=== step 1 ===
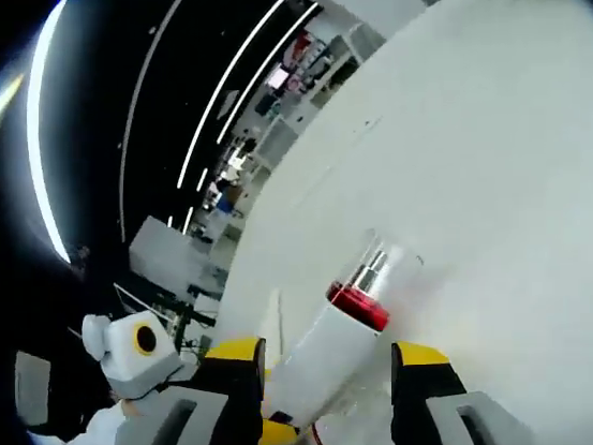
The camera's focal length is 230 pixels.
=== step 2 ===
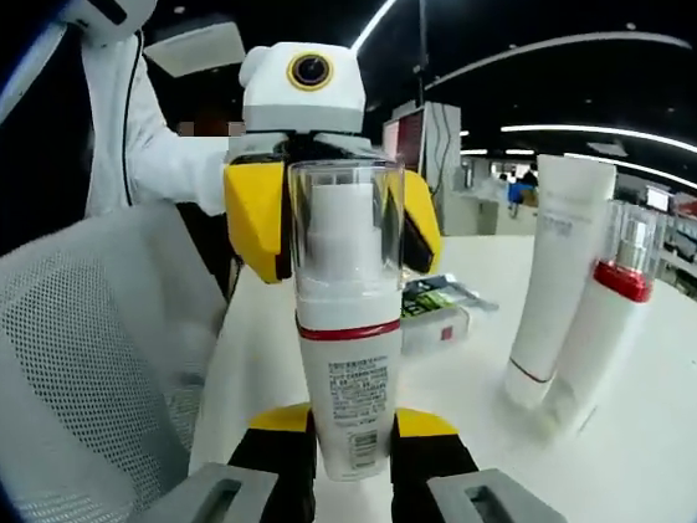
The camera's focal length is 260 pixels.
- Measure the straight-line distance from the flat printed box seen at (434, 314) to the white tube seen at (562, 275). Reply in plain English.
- Somewhere around 144 mm.
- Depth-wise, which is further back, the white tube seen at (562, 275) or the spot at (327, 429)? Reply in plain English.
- That's the white tube seen at (562, 275).
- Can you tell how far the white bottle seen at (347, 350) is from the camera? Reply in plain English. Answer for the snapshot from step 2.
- 64 mm or so.
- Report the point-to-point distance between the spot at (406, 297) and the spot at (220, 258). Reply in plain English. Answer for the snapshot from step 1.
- I'd say 3980 mm.
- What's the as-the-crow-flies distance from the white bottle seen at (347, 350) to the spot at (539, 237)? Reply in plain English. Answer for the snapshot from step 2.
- roughly 155 mm
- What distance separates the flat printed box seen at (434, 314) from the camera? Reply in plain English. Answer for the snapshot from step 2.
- Its depth is about 252 mm.
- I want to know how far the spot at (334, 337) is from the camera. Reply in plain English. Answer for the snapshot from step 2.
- I'd say 65 mm.
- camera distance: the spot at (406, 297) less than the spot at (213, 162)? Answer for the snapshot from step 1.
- Yes.
